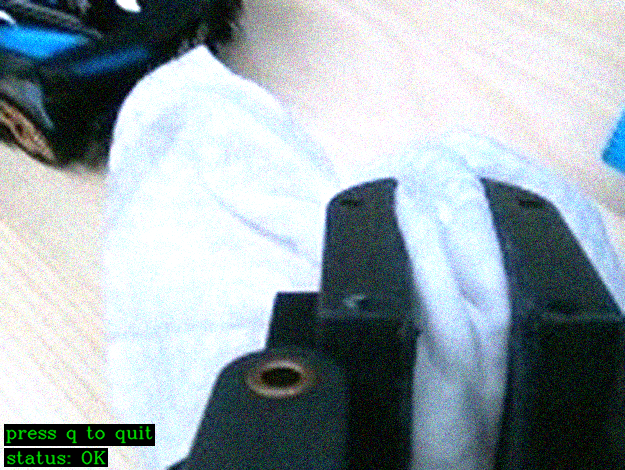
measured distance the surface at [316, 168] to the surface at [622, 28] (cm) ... 11.6
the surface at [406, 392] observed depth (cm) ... 7.5
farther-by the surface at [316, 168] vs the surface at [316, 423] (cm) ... 5.0
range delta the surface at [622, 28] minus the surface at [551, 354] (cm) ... 12.0
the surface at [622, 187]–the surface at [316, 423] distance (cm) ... 12.2
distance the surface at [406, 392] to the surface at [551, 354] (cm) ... 1.3
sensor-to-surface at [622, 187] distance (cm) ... 16.5
